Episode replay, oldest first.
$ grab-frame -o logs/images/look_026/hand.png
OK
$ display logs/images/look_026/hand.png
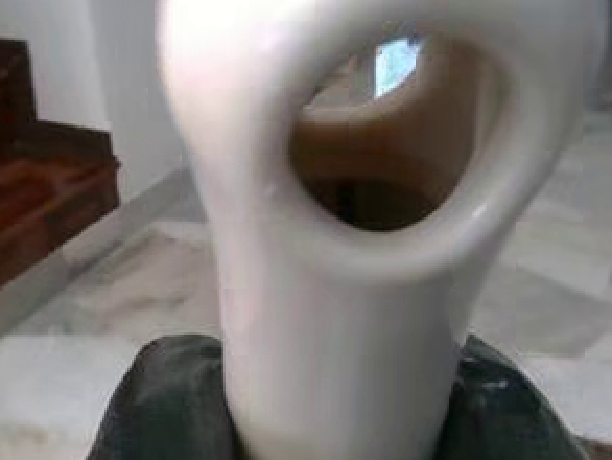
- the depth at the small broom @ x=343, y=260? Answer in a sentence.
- The small broom @ x=343, y=260 is at a depth of 6.2cm.
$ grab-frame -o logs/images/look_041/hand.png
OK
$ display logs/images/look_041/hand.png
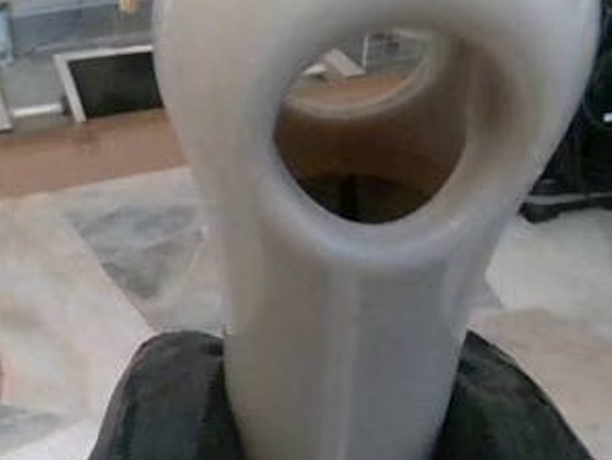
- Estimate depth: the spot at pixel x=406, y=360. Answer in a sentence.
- The distance between the lens and the spot at pixel x=406, y=360 is 6.8cm.
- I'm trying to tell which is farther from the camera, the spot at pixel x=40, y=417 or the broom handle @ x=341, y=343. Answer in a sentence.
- Of the spot at pixel x=40, y=417 and the broom handle @ x=341, y=343, the one sitting further away is the spot at pixel x=40, y=417.
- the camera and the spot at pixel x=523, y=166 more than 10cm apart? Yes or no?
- No
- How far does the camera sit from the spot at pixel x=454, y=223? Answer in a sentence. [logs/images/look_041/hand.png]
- The z-distance from the camera to the spot at pixel x=454, y=223 is 6.5cm.
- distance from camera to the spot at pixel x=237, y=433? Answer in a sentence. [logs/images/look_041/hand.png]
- In camera coordinates, the spot at pixel x=237, y=433 has a depth of 7.5cm.
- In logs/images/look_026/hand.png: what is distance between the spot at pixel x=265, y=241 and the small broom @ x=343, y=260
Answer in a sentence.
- A string stretched from the spot at pixel x=265, y=241 to the small broom @ x=343, y=260 would measure 0.6cm.
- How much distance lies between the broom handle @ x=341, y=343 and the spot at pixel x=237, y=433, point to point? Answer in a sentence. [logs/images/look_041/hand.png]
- The distance separating the broom handle @ x=341, y=343 and the spot at pixel x=237, y=433 is roughly 1.6cm.
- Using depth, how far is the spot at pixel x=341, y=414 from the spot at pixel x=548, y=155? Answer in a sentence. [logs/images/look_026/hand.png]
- The distance separating the spot at pixel x=341, y=414 and the spot at pixel x=548, y=155 is roughly 2.6cm.
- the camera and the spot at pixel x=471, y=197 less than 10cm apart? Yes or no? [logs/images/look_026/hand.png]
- Yes
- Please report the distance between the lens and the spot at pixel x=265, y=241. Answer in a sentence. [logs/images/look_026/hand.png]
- The depth of the spot at pixel x=265, y=241 is 6.3cm.
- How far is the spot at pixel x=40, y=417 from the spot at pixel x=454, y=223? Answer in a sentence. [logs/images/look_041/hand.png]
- The real-world distance between the spot at pixel x=40, y=417 and the spot at pixel x=454, y=223 is approximately 111.1cm.
